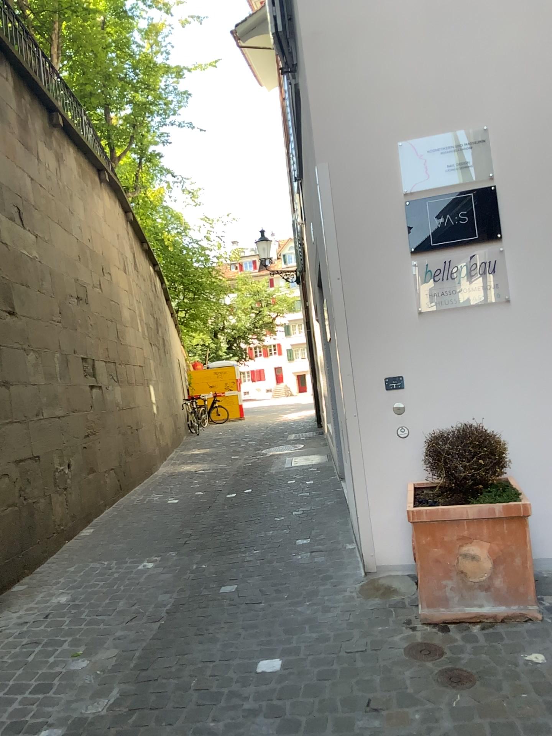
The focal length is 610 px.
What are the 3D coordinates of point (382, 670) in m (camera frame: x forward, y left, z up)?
(2.54, -0.44, -1.27)

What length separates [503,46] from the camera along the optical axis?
11.4 ft

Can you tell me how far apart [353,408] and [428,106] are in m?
1.83

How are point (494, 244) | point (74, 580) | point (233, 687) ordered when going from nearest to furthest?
1. point (233, 687)
2. point (494, 244)
3. point (74, 580)

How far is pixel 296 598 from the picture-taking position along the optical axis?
3.41 m

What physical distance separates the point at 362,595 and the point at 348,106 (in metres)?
2.83

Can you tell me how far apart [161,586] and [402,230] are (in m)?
2.68

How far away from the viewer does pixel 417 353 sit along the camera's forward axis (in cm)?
357

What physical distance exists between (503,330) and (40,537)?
374 centimetres

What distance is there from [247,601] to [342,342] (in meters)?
1.61

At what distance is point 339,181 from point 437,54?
2.96 feet

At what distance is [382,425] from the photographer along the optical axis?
360cm

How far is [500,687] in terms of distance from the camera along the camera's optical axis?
231 centimetres

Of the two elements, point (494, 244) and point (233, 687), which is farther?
point (494, 244)

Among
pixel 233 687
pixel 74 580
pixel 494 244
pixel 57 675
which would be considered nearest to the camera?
pixel 233 687

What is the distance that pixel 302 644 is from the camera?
9.37 feet

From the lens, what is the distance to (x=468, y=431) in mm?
3037

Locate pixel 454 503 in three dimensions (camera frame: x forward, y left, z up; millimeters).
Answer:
(3039, -884, -685)

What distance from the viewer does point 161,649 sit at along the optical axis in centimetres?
301

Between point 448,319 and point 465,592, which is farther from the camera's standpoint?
point 448,319

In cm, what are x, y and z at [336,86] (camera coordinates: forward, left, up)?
(367, -36, 169)

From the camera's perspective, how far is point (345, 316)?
3.65 metres

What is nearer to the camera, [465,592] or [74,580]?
[465,592]
